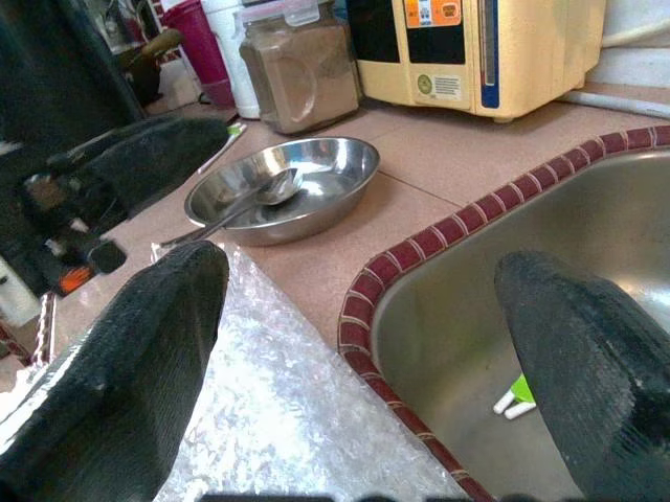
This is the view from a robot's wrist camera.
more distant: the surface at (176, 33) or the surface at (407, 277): The surface at (176, 33).
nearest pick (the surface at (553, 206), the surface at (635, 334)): The surface at (635, 334).
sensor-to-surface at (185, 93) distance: 77.6 centimeters.
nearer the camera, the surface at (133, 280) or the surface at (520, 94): The surface at (133, 280).
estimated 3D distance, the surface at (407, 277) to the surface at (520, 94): 19.8 centimeters.
